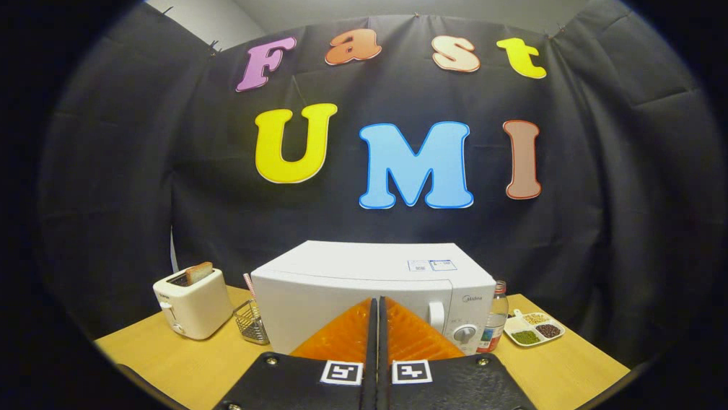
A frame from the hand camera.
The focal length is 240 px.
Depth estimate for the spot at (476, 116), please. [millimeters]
641 mm or so.
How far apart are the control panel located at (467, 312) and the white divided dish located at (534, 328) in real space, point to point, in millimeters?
Straight line: 321 mm.
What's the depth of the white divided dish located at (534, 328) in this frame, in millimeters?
Maybe 382 mm.
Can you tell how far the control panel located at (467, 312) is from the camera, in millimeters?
The depth is 287 mm.
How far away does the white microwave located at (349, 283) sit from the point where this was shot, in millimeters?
318 mm.
